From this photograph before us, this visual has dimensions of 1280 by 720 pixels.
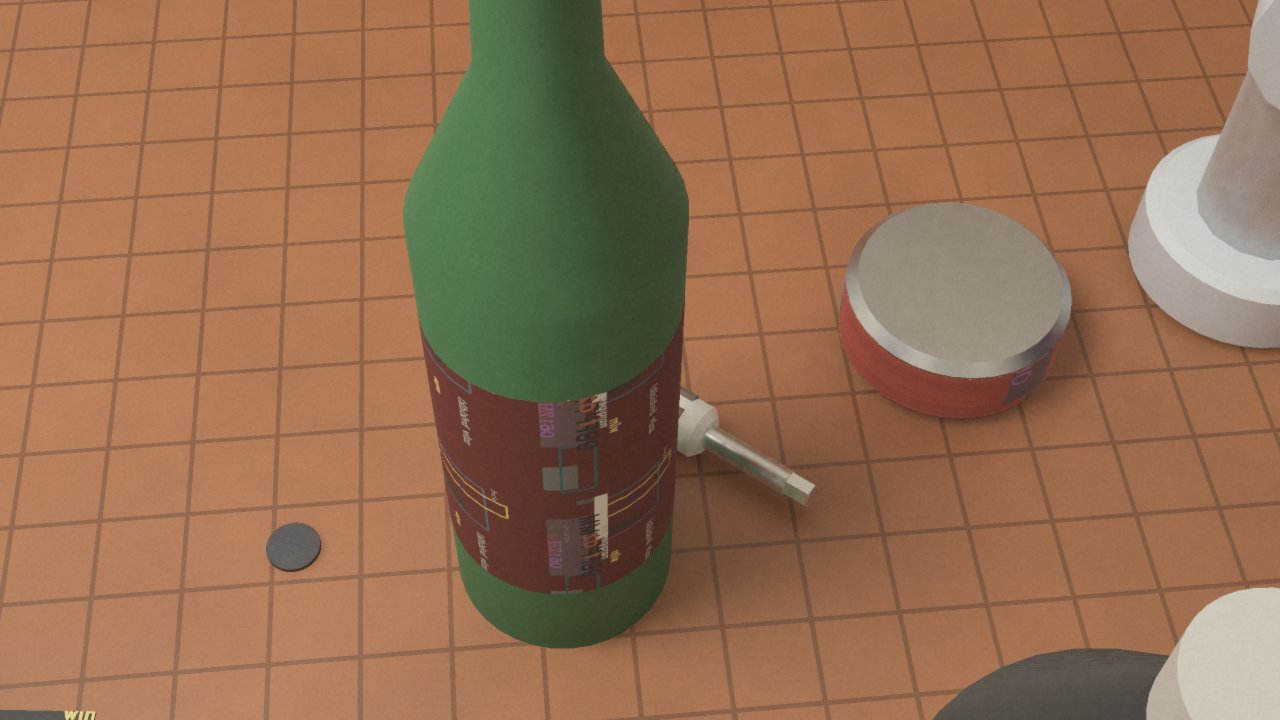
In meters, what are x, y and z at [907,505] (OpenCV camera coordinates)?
(0.098, 0.053, 0.594)

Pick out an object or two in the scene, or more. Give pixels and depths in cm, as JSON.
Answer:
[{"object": "coin", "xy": [293, 547], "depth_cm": 57.9}]

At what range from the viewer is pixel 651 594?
1.838 ft

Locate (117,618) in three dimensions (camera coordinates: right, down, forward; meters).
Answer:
(-0.182, 0.090, 0.564)

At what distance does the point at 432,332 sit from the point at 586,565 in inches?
4.37

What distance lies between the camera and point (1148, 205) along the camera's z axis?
0.639 meters

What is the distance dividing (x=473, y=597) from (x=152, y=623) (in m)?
0.112

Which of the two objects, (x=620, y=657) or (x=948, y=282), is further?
(x=948, y=282)

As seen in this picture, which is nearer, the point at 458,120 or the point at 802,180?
the point at 458,120

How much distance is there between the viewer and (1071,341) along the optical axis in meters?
0.639

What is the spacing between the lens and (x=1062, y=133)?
706 mm

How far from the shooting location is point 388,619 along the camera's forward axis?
56.5 cm

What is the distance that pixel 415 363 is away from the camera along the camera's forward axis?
63.0cm

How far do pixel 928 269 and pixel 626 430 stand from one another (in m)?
0.198

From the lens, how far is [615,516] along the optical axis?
0.496 meters

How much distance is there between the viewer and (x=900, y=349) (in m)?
0.595

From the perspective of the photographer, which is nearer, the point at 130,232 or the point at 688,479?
the point at 688,479

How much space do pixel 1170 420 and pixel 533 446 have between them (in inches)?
11.13
